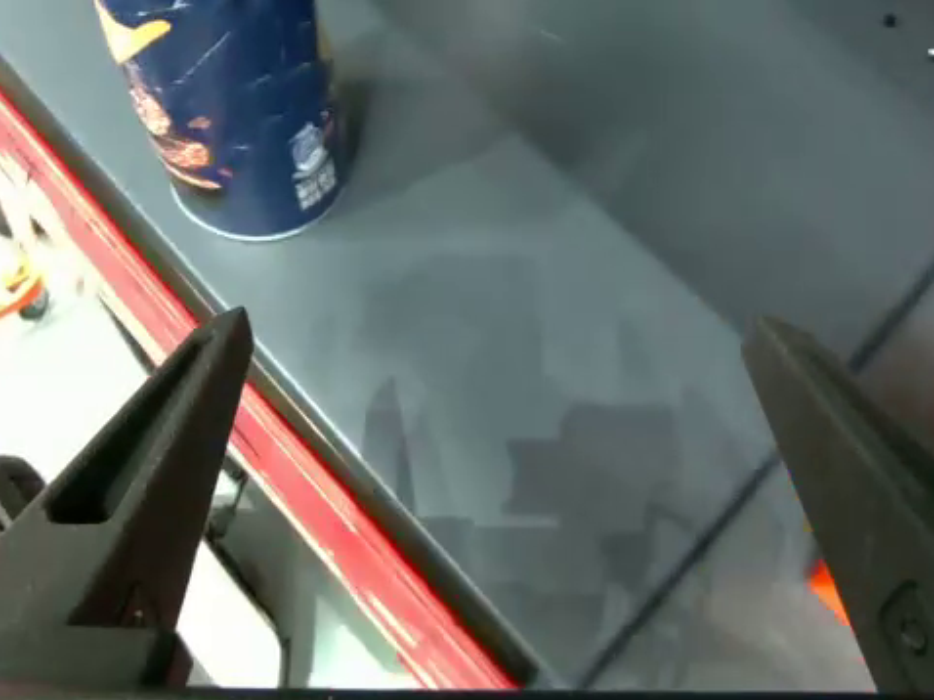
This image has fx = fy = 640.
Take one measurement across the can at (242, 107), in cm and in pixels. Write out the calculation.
Physical size ~ 5.7 cm
Endpoints: (144, 128), (330, 89)
Size in pixels = sqrt((330 - 144)**2 + (128 - 89)**2) = 190 px
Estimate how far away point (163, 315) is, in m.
0.230
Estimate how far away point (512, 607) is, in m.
0.202
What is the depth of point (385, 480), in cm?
21.2
